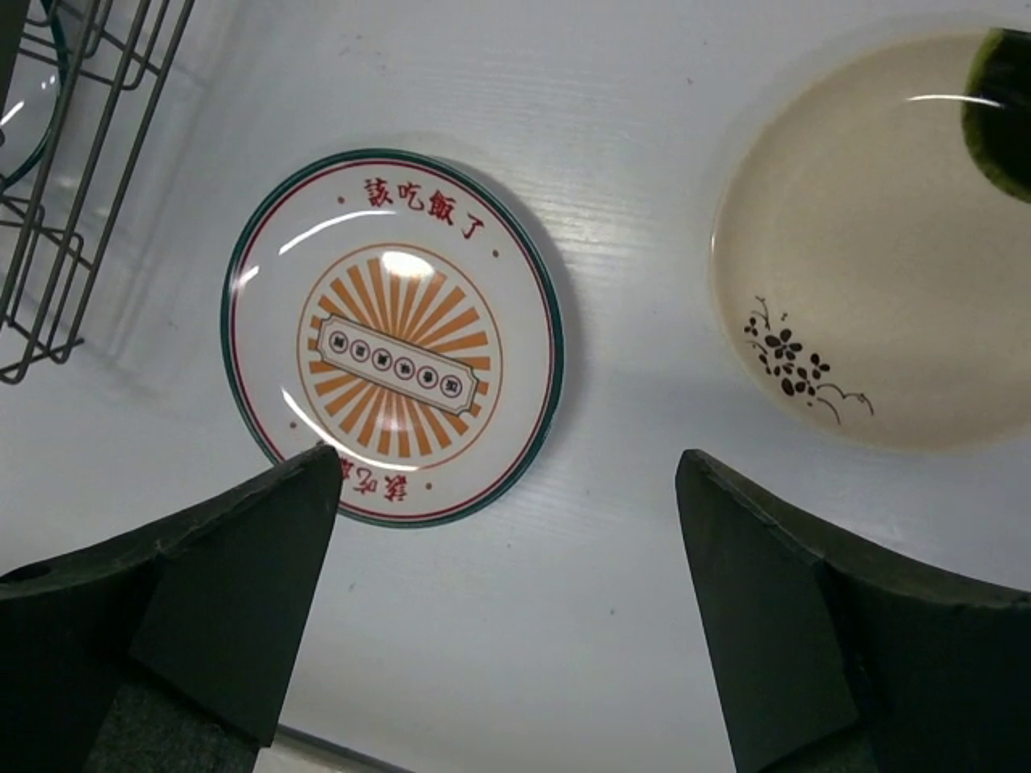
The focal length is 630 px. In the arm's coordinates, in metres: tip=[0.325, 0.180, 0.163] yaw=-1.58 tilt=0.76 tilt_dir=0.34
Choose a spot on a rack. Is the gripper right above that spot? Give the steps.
Rack: at (49, 234)
Where the gripper would land: (616, 374)
Gap right in the image ≈ -0.301 m
Gap up in the image ≈ 0.065 m
Image right, in the arm's axes = (cos(yaw), sin(yaw)) = (cos(-1.58), sin(-1.58)) = (-0.009, -1.000)
Image up, in the arm's axes = (-sin(yaw), cos(yaw)) = (1.000, -0.009)
Move = gap right × image right + gap up × image up = -0.301 × (-0.009, -1.000) + 0.065 × (1.000, -0.009) = (0.068, 0.300) m
New position = tip + move = (0.325, 0.180) + (0.068, 0.300) = (0.393, 0.480) m
Distance to move = √(0.068² + 0.300²) = 0.308 m
Lined up (within 0.02 m)? 0.308 ≥ 0.02, so no
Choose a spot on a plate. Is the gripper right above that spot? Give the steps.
Plate: at (392, 322)
Where the gripper would land: (616, 374)
Gap right in the image ≈ -0.106 m
Gap up in the image ≈ 0.021 m
Image right, in the arm's axes = (cos(yaw), sin(yaw)) = (cos(-1.58), sin(-1.58)) = (-0.009, -1.000)
Image up, in the arm's axes = (-sin(yaw), cos(yaw)) = (1.000, -0.009)
Move = gap right × image right + gap up × image up = -0.106 × (-0.009, -1.000) + 0.021 × (1.000, -0.009) = (0.022, 0.106) m
New position = tip + move = (0.325, 0.180) + (0.022, 0.106) = (0.347, 0.286) m
Distance to move = √(0.022² + 0.106²) = 0.108 m
Lined up (within 0.02 m)? 0.108 ≥ 0.02, so no
